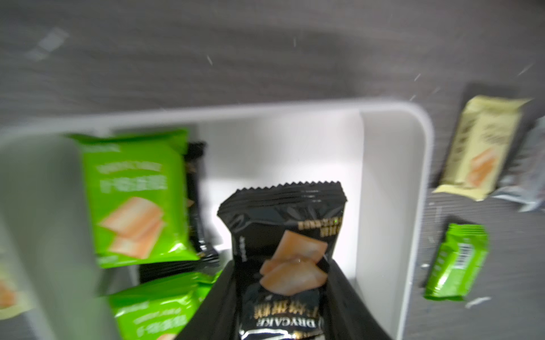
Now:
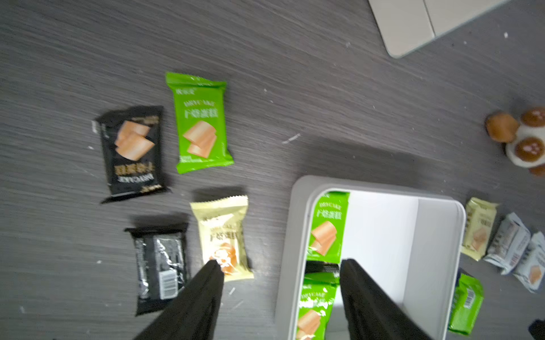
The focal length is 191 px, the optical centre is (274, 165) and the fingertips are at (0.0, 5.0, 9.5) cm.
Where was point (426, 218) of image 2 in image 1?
[376, 148]
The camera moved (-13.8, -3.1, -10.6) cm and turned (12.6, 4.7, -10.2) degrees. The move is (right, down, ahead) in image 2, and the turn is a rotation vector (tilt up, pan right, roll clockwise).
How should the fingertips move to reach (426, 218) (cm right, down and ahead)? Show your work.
Same point in image 1: (376, 148)
Lens distortion: small
With the camera's turn undone = (376, 148) rotated by (-12.6, -4.7, 10.2) degrees = (356, 206)
Parallax in x = 356 - 426 = -70 px
Pixels from centre = 356 - 274 = 82 px
Depth = (focal length × move right - pixels from centre × move ahead) / parallax = (191 × (-13.8) - 82 × (-10.6)) / (-70) = (-2635.8 - (-869.2)) / (-70) = -1766.6 / (-70) = 25.2 cm
Right of the camera ≈ 20.1 cm
Down from the camera ≈ 6.6 cm
From the fingertips = (right, down, depth) - fingertips = (20.1, 6.6, 25.2) - (0.0, 5.0, 9.5) = (20.1, 1.6, 15.7) cm
Between the fingers? no
